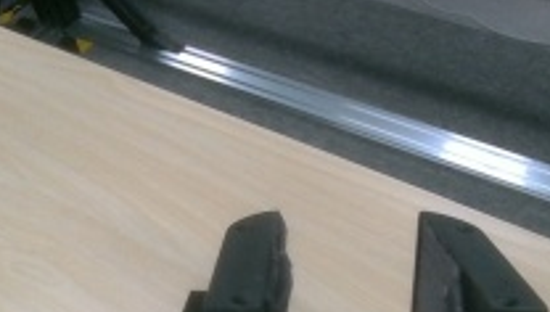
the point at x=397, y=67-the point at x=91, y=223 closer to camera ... the point at x=91, y=223
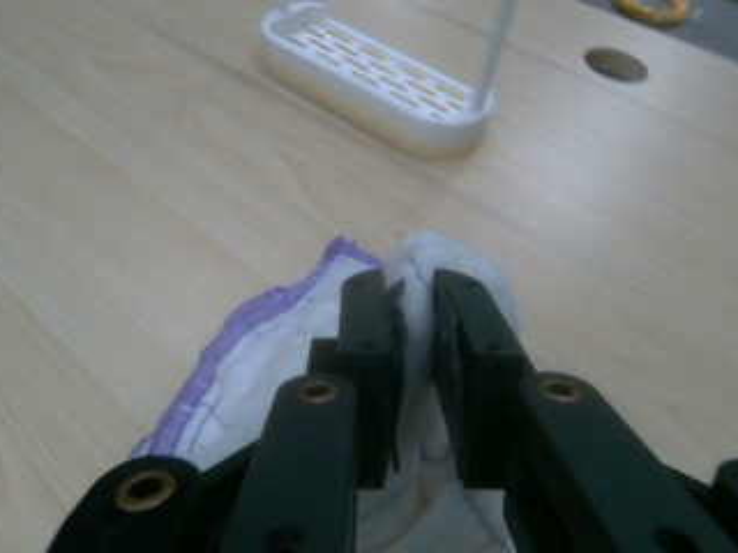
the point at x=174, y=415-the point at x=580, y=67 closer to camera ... the point at x=174, y=415
